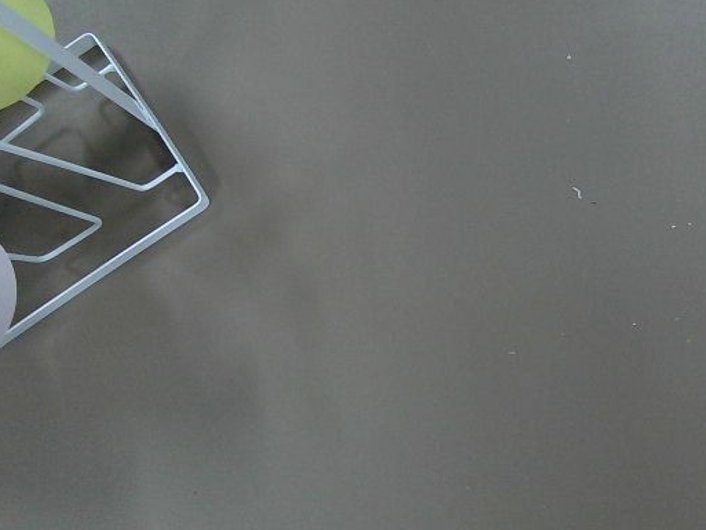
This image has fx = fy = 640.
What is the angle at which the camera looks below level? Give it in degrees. Approx. 82 deg
